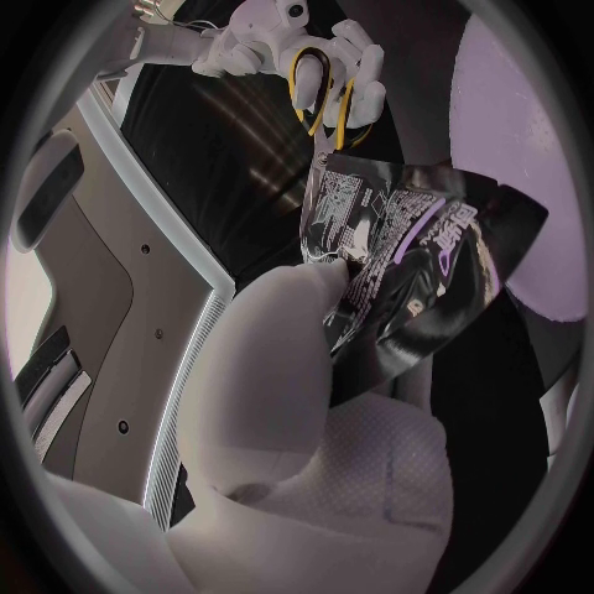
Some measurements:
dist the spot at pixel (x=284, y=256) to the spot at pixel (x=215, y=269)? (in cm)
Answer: 70.9 cm
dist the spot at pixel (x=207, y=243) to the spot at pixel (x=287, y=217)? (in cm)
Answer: 82.8 cm
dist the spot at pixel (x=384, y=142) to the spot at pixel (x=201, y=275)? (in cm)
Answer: 166.9 cm
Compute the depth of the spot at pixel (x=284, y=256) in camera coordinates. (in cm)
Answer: 142.6 cm
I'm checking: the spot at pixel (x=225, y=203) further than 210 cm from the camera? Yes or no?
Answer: No
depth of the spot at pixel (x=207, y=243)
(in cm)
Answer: 146.7 cm
